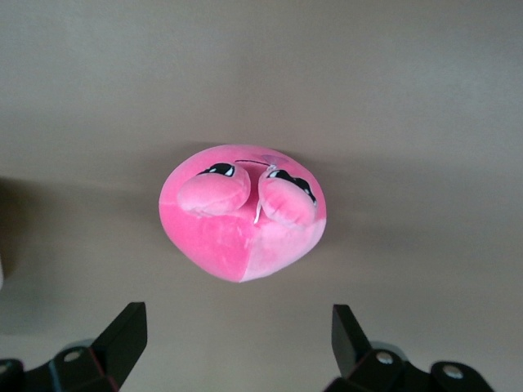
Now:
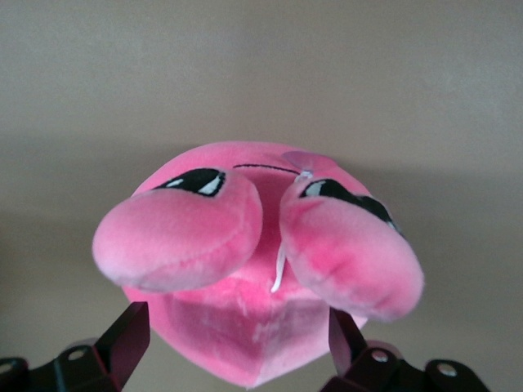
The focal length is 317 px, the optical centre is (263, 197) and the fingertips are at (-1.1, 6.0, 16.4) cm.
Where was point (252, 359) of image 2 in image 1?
[243, 260]
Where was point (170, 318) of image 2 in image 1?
[200, 241]
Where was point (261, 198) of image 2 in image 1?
[250, 177]
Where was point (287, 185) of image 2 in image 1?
[262, 172]
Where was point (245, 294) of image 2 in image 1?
[241, 224]
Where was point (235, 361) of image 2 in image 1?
[234, 262]
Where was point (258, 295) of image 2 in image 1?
[247, 224]
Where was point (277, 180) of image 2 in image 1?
[257, 169]
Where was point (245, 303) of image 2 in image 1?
[241, 229]
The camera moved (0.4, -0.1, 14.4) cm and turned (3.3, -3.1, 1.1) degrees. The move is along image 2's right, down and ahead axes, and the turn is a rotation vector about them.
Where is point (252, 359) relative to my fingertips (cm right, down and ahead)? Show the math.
In image 1: (243, 260)
Lens distortion: small
Corrected for the turn = (243, 260) rotated by (-3.3, 3.1, -1.1) degrees = (261, 279)
Shift in y = 279 - 359 = -80 px
Pixels from centre = 279 - 197 = 82 px
Depth = (focal length × move down - pixels from centre × move ahead) / shift = (317 × (-0.1) - 82 × 14.4) / (-80) = (-31.7 - 1180.8) / (-80) = -1212.5 / (-80) = 15.2 cm
Right of the camera = (x - centre x) × depth / focal length = (252 - 263) × 15.2 / 317 = -0.5 cm
Down from the camera = (y - centre y) × depth / focal length = (359 - 197) × 15.2 / 317 = 7.8 cm
Offset = (right, down, depth) - fingertips = (-0.5, 7.8, 15.2) - (-1.1, 6.0, 16.4) = (0.6, 1.8, -1.2) cm
Is that point where the fingertips would close? maybe
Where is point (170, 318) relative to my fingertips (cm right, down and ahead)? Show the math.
In image 1: (200, 241)
Lens distortion: small
Corrected for the turn = (200, 241) rotated by (-3.3, 3.1, -1.1) degrees = (218, 260)
Shift in y = 260 - 318 = -58 px
Pixels from centre = 260 - 197 = 63 px
Depth = (focal length × move down - pixels from centre × move ahead) / shift = (317 × (-0.1) - 63 × 14.4) / (-58) = (-31.7 - 907.2) / (-58) = -938.9 / (-58) = 16.2 cm
Right of the camera = (x - centre x) × depth / focal length = (170 - 263) × 16.2 / 317 = -4.8 cm
Down from the camera = (y - centre y) × depth / focal length = (318 - 197) × 16.2 / 317 = 6.2 cm
Offset = (right, down, depth) - fingertips = (-4.8, 6.2, 16.2) - (-1.1, 6.0, 16.4) = (-3.7, 0.2, -0.2) cm
Is that point where the fingertips would close? maybe
